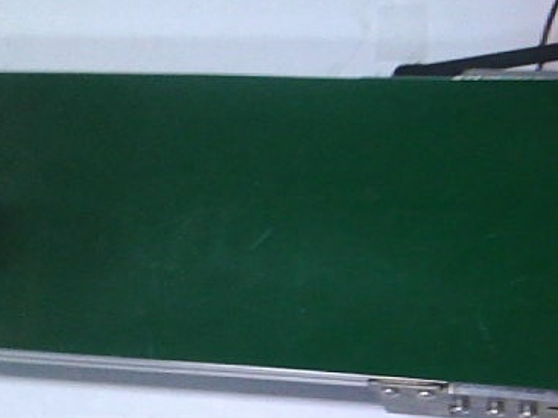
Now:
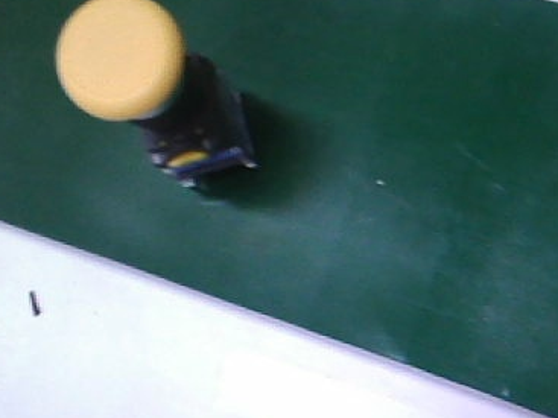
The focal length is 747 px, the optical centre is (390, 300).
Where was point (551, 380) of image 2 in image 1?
[304, 341]
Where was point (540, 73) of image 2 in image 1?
[252, 124]
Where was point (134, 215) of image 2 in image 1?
out of view
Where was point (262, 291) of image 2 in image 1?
[61, 334]
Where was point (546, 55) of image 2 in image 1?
[253, 111]
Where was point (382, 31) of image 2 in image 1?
[127, 121]
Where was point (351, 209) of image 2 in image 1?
[125, 254]
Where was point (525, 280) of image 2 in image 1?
[270, 272]
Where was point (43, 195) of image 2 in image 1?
out of view
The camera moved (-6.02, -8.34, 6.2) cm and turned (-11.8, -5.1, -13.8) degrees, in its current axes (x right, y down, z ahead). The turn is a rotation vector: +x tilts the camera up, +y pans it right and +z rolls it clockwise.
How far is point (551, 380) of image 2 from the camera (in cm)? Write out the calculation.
Same point in image 1: (304, 341)
Lens distortion: small
With the camera's turn undone = (304, 341) rotated by (11.8, 5.1, 13.8) degrees = (381, 174)
Parallax in y = 174 − 380 = -206 px
Pixels from centre = 174 − 300 = -126 px
Depth = (focal length × move down − pixels from centre × move ahead) / parallax = (747 × (-8.34) − (-126) × 6.2) / (-206) = (-6229.98 − (-781.2)) / (-206) = -5448.78 / (-206) = 26.5 cm
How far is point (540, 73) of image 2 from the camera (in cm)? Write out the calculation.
Same point in image 1: (252, 124)
Lens distortion: small
With the camera's turn undone = (252, 124) rotated by (11.8, 5.1, 13.8) degrees = (380, -68)
Parallax in x = 380 − 540 = -160 px
Pixels from centre = 380 − 390 = -10 px
Depth = (focal length × move right − pixels from centre × move ahead) / parallax = (747 × (-6.02) − (-10) × 6.2) / (-160) = (-4496.94 − (-62)) / (-160) = -4434.94 / (-160) = 27.7 cm
